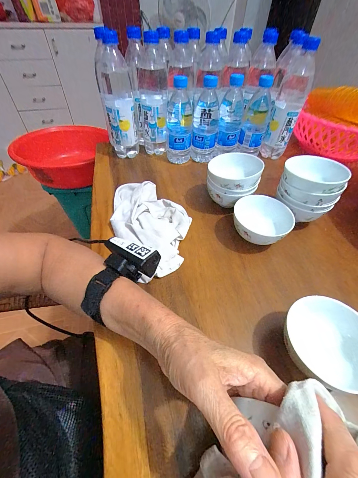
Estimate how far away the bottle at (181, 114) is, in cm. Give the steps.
Endpoints: (182, 75), (177, 164)
Real size: about 21.3 cm
Size in pixels = sqrt((182 - 177)^2 + (164 - 75)^2) = 89 px
Focal length: about 220 px
Depth = focal length * real size / size in pixels = 220 * 21.3 / 89 = 52.7 cm
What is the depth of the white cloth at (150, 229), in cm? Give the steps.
Endpoints: (115, 192), (183, 261)
Real size: about 18.0 cm
Size in pixels = sqrt((183 - 115)^2 + (261 - 192)^2) = 97 px
Depth = focal length * real size / size in pixels = 220 * 18.0 / 97 = 40.8 cm
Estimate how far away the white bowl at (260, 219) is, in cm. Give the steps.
Endpoints: (233, 219), (295, 219)
Real size: about 10.8 cm
Size in pixels = 295 - 233 = 62 px
Depth = focal length * real size / size in pixels = 220 * 10.8 / 62 = 38.3 cm
